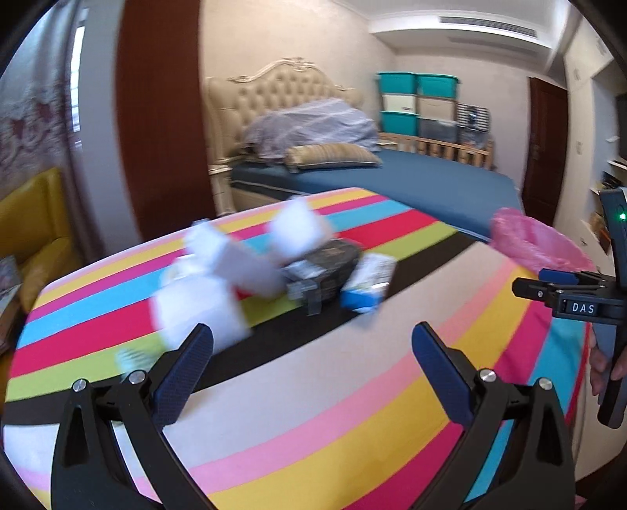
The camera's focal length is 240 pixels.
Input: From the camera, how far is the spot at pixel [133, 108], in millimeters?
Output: Approx. 411 mm
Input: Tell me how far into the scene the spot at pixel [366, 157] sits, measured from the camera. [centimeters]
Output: Approx. 135.2 cm
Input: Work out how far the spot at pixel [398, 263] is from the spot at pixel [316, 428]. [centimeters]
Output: Approx. 22.3 cm
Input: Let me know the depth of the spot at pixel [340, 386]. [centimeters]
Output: Approx. 16.3 cm
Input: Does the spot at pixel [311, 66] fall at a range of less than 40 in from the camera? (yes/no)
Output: No
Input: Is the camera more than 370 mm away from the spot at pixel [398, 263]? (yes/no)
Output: No
